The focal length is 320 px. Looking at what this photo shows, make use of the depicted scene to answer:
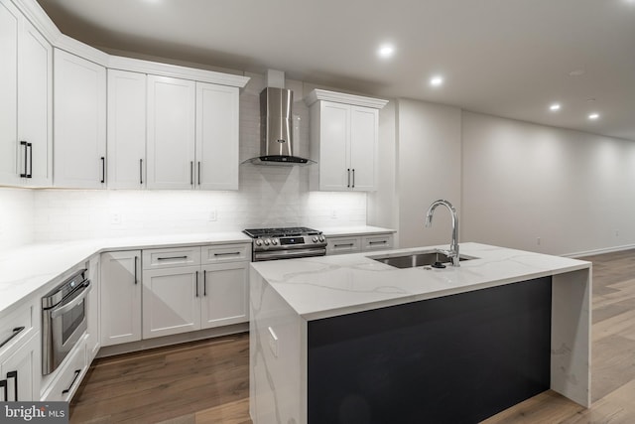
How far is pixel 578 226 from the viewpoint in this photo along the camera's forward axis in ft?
22.5

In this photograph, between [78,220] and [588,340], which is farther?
[78,220]

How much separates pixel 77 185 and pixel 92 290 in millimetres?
867

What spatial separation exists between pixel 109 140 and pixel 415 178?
12.3 feet

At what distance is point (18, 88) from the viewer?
1995 millimetres

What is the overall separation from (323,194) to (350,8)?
2164 mm

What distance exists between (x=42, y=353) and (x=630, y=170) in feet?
36.7

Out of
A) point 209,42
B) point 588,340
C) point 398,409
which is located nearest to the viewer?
point 398,409

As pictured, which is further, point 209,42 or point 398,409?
point 209,42

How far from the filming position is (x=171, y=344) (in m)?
2.94

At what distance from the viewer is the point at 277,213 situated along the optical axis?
12.6 feet

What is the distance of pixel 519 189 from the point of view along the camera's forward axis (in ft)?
19.3

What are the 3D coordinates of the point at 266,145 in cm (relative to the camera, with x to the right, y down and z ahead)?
(-56, -73, 347)

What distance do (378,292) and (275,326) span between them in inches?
19.6

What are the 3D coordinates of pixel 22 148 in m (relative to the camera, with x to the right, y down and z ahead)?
(-1.89, -0.41, 2.03)

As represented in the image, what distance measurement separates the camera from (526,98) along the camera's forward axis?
458 centimetres

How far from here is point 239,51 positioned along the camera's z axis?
3.14 m

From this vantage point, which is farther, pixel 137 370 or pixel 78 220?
pixel 78 220

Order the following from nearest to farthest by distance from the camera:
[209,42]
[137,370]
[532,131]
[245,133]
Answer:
[137,370], [209,42], [245,133], [532,131]

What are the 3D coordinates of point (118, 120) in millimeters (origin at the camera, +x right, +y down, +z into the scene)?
(-1773, -814, 2824)

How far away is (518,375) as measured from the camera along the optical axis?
2.07 meters

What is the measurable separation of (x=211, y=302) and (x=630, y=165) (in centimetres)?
1018

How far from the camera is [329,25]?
267 cm
